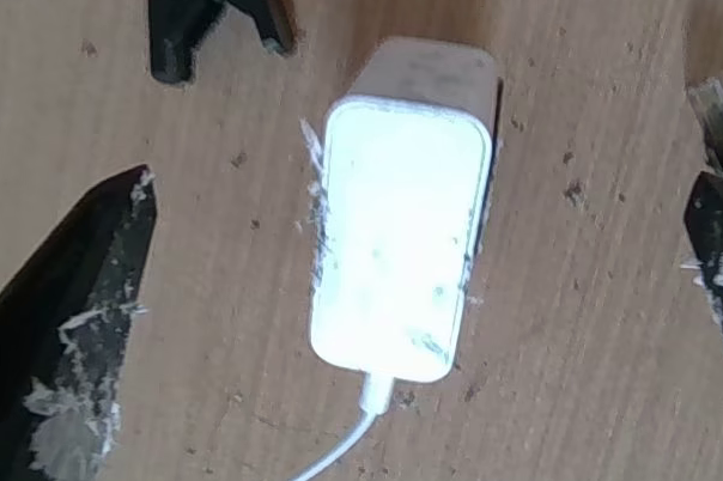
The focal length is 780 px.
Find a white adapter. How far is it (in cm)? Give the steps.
Pixel: (411, 122)
Edge pixels: (325, 200), (482, 218)
Apparent size = √((482 - 325)² + (218 - 200)²) = 158 px
Real size ≈ 2.7 cm
Distance = focal length · real size / apparent size = 780 · 2.7 / 158 = 13.3 cm
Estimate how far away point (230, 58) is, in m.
0.19
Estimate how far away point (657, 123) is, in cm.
18.2
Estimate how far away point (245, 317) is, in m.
0.20
